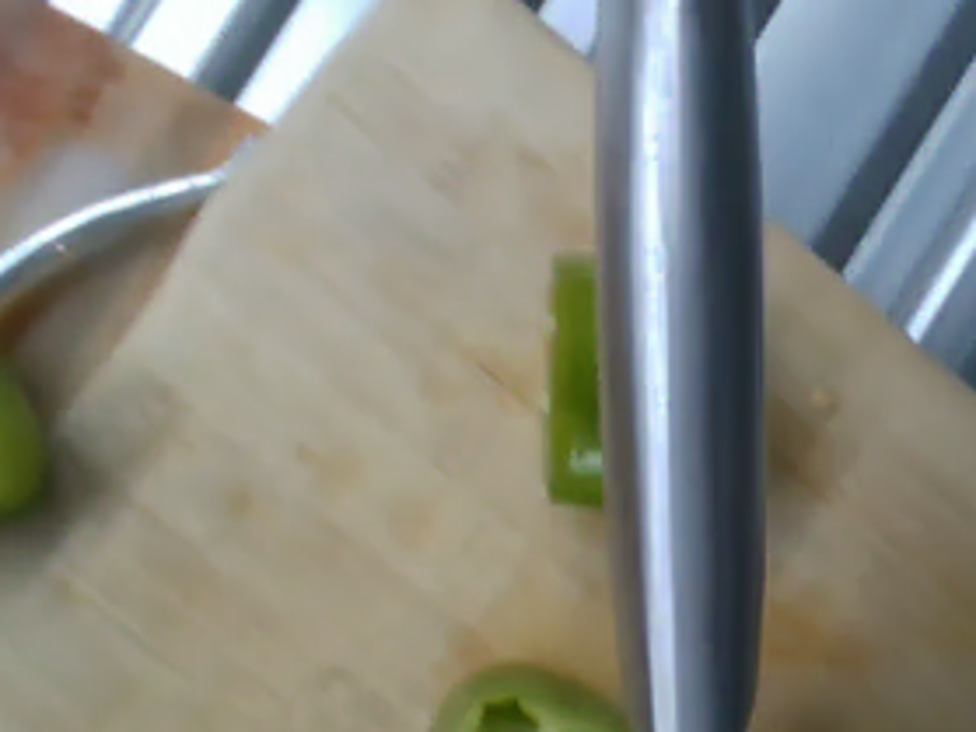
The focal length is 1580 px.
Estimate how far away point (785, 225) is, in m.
0.318
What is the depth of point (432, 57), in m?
0.295
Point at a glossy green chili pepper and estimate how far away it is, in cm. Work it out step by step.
Pixel: (568, 425)
Opposite edges: (575, 257), (575, 502)
Span in pixels = 502 - 257 = 245 px
Real span ≈ 4.5 cm
Depth = focal length × real span / span in pixels = 1580 × 4.5 / 245 = 29.0 cm
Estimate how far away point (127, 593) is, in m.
0.288
